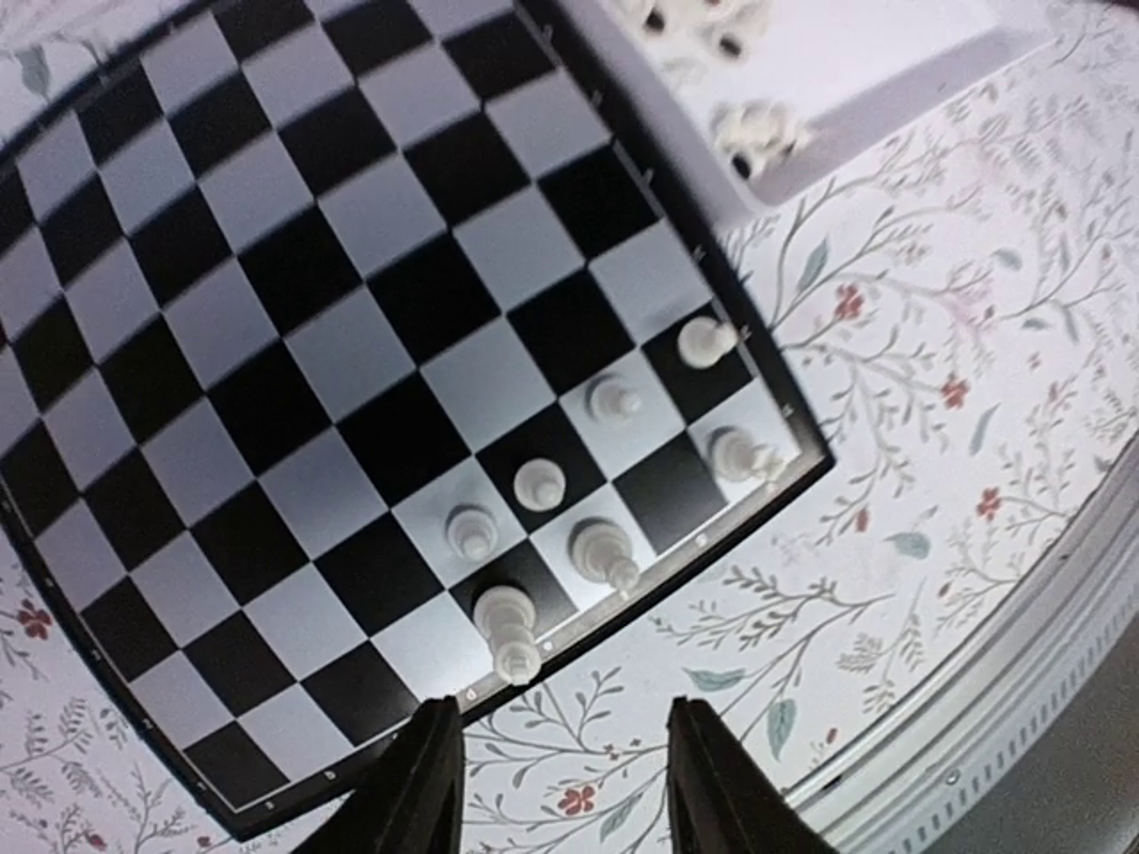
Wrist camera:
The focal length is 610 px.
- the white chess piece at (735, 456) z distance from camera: 19.4 cm.
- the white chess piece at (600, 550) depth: 18.6 cm.
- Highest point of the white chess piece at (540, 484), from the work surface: 2.3 cm.
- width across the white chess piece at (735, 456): 1.5 cm.
